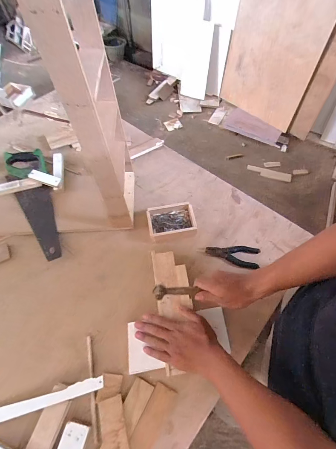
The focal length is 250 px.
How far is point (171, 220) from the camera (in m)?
0.690
